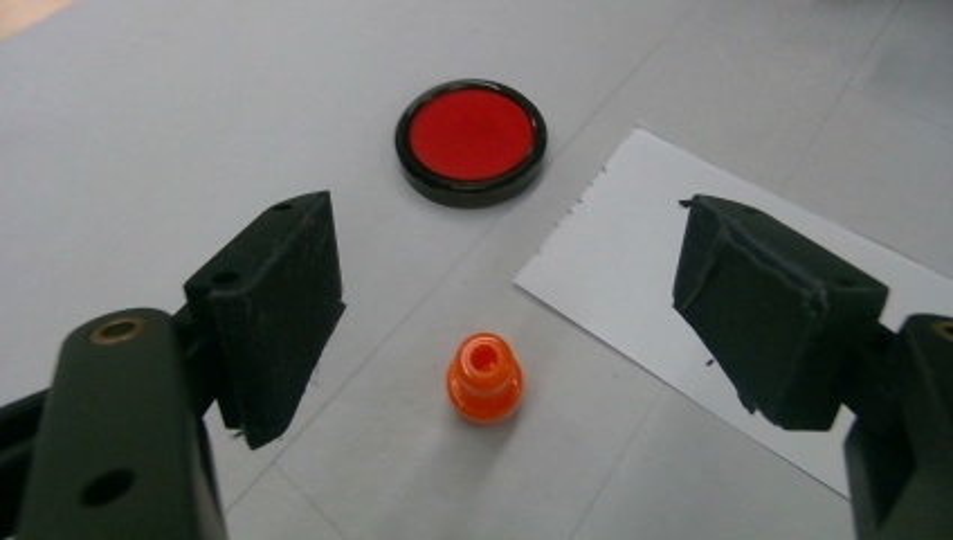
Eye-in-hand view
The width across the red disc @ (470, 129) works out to 0.054m.
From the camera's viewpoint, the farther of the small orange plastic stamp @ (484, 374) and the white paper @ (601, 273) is the white paper.
